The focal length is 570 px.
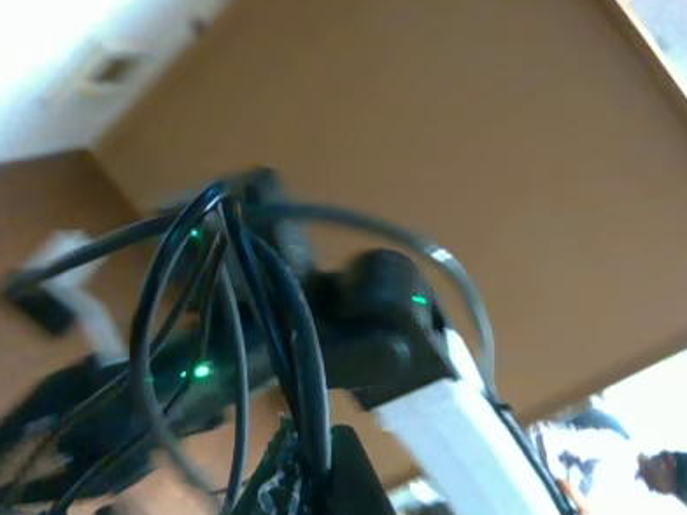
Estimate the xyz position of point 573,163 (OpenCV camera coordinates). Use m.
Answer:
(0.330, -0.135, 0.823)

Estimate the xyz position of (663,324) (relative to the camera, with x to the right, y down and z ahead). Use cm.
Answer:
(47.0, 9.9, 84.6)

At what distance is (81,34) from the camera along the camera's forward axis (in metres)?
0.67

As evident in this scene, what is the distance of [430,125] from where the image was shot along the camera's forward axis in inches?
33.91

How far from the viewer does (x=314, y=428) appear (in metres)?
0.09

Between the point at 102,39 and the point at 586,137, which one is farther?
the point at 586,137

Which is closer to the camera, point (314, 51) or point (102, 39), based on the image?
point (102, 39)

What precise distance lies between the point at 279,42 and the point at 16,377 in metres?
0.60

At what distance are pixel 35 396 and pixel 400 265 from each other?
20.9 centimetres

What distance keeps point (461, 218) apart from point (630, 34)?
1.086ft

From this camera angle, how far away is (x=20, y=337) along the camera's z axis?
0.67 m

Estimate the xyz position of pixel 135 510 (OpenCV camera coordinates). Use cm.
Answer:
(-24.6, 30.0, 66.5)

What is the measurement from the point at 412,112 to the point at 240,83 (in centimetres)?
28.4

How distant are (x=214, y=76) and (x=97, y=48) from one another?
228mm

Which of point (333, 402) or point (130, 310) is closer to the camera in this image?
point (130, 310)

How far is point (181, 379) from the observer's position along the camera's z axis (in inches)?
11.93

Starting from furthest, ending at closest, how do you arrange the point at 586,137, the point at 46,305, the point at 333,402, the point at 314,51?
the point at 333,402, the point at 314,51, the point at 586,137, the point at 46,305

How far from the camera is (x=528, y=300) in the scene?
2.912 ft

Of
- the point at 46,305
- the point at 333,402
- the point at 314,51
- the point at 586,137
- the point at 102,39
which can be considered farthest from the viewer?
the point at 333,402

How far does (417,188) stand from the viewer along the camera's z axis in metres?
0.89

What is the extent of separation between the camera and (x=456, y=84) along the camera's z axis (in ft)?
2.75

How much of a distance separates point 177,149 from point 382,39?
0.39 meters

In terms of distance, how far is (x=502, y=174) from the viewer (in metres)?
0.85
